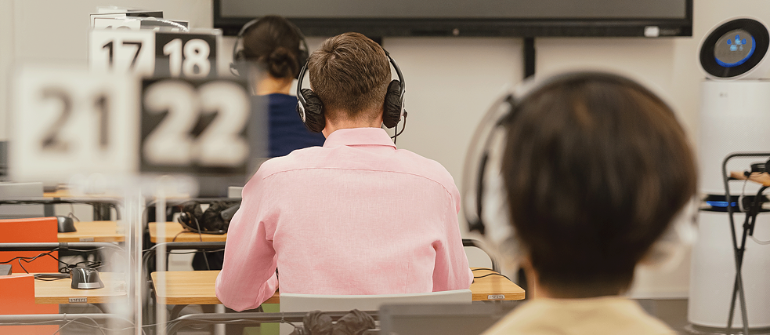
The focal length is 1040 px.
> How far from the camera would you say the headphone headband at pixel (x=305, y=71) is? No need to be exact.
Around 196 cm
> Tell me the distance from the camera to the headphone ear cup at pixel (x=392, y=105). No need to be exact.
Around 183 cm
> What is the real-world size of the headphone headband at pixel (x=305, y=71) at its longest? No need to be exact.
Around 19 cm
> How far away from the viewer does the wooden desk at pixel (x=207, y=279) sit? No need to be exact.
Around 210 cm
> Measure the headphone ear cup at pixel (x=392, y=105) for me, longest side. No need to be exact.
Around 8 cm
